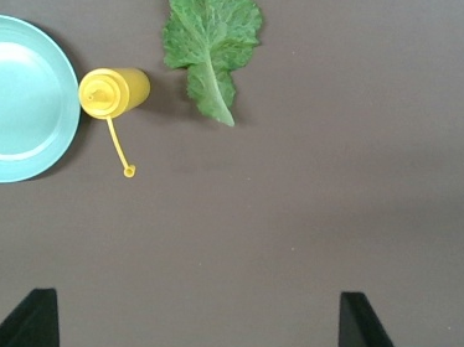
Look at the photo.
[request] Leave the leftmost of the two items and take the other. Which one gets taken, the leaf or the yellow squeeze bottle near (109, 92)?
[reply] the leaf
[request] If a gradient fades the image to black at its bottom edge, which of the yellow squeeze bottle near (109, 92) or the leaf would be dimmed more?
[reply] the yellow squeeze bottle
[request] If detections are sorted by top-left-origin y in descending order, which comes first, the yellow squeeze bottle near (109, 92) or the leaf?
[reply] the yellow squeeze bottle
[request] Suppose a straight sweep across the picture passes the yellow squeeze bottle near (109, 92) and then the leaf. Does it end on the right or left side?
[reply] right
